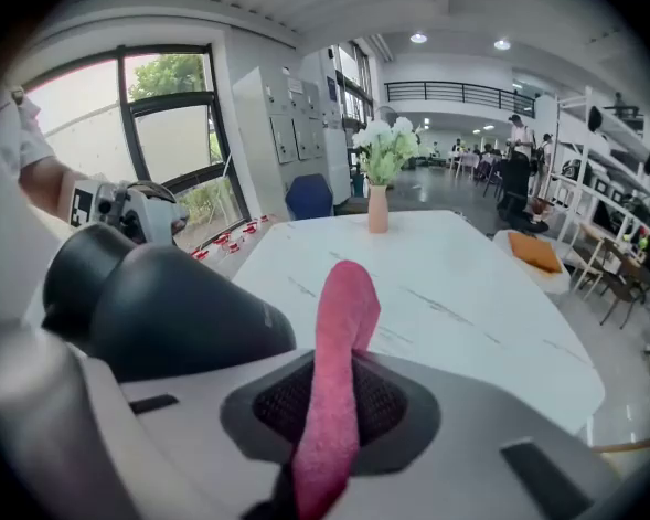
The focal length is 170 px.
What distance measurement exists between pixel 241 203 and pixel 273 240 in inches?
68.23

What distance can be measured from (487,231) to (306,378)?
8.327ft

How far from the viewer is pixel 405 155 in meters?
0.336

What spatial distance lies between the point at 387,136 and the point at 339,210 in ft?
6.682

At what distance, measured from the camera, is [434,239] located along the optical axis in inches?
15.64

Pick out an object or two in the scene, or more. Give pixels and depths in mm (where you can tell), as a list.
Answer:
- kettle (161, 305)
- cloth (344, 349): 85 mm

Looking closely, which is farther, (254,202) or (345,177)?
(345,177)

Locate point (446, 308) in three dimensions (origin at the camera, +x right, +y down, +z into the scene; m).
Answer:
(0.199, 0.079, 0.228)

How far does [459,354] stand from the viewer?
0.165 meters

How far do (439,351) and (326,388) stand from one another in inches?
7.59

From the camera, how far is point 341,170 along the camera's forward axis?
2.288m

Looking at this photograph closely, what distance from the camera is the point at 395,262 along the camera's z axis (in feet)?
1.133

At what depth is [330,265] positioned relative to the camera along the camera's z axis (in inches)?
14.57

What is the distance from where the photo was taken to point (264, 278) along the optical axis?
1.201 ft

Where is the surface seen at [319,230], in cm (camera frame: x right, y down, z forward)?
(-1.8, -9.6, 53.1)

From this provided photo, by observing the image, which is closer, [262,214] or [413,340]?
[413,340]

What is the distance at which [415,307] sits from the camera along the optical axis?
0.244 metres

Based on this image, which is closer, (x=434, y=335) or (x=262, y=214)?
(x=434, y=335)
